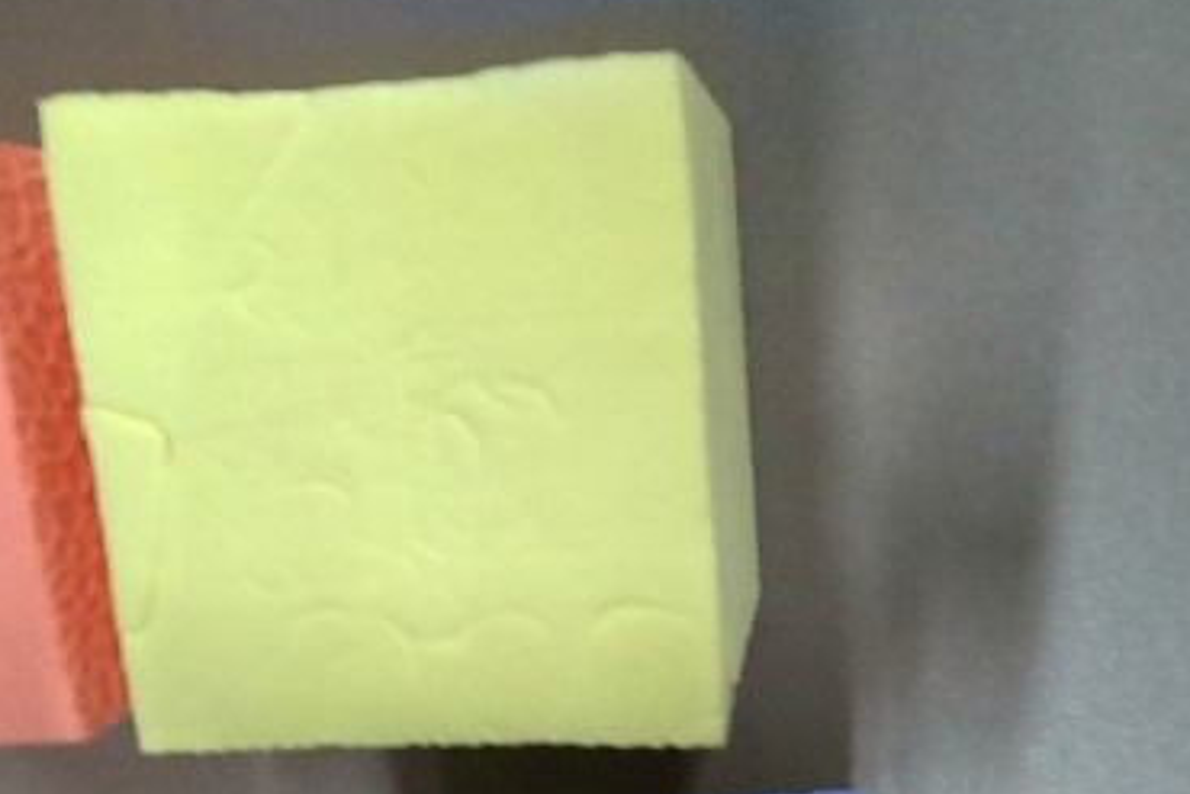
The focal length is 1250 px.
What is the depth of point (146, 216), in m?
0.114
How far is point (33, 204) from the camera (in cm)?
12.2
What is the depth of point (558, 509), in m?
0.116
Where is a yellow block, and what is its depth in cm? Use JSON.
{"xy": [406, 329], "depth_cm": 11.4}
